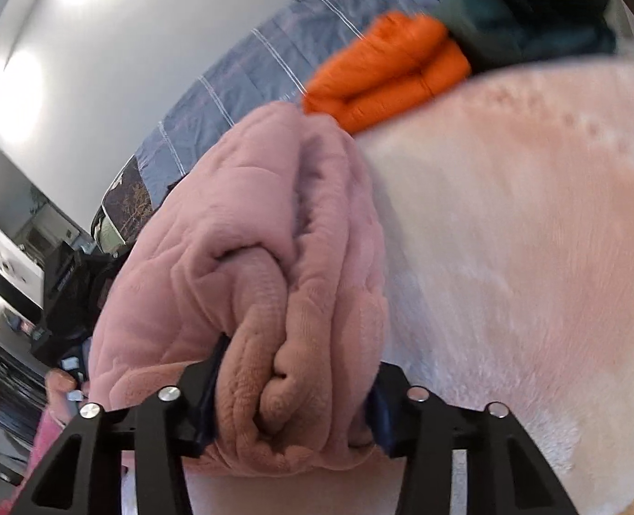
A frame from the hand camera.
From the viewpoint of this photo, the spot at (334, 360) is 8.5cm away.
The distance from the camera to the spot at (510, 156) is 14.4cm.
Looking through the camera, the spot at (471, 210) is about 14.9cm away.
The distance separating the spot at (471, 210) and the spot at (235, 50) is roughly 120.4cm.
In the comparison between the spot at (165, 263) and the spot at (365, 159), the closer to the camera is the spot at (165, 263).
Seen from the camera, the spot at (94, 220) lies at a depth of 135.7cm.
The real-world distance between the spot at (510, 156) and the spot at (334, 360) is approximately 16.5cm.
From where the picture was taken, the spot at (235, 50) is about 91.1cm away.
